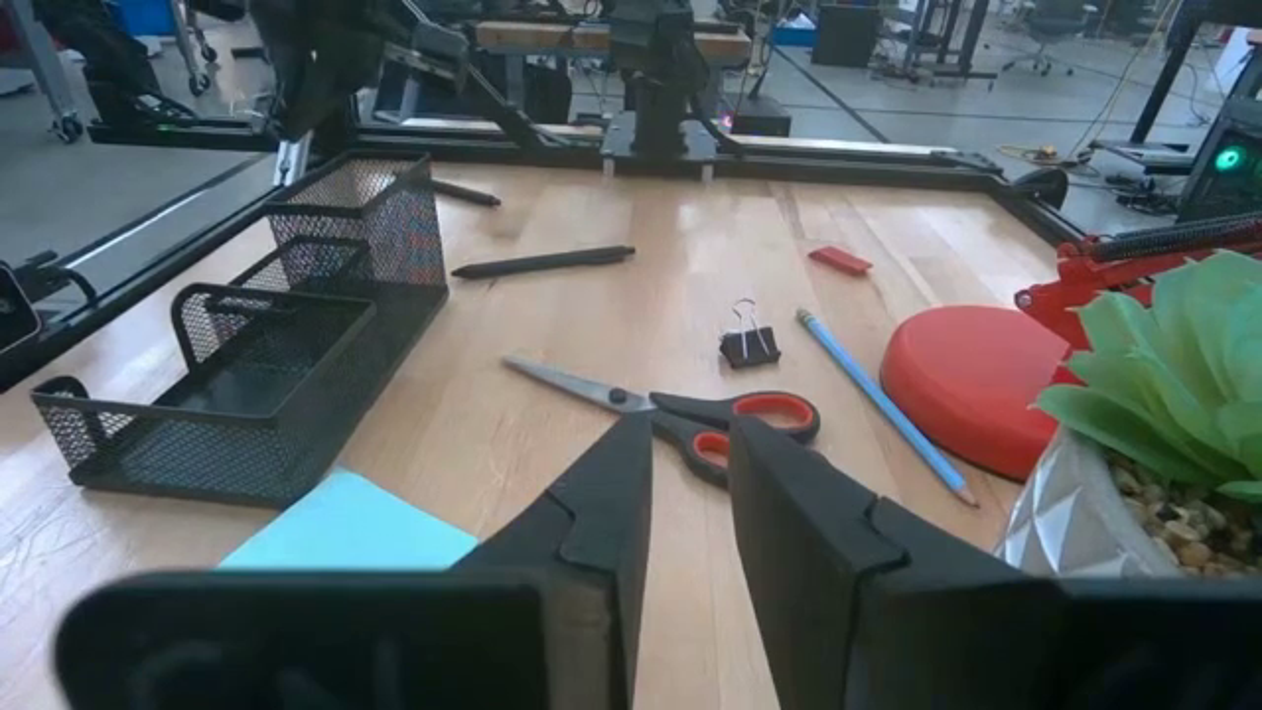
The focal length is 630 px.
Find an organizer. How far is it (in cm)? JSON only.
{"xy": [296, 336], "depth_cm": 33.7}
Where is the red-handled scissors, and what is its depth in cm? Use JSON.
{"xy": [691, 421], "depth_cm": 32.5}
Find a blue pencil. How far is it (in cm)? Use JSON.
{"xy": [921, 444], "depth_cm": 32.2}
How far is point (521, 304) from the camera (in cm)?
44.2
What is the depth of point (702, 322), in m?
0.430
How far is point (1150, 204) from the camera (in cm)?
331.1
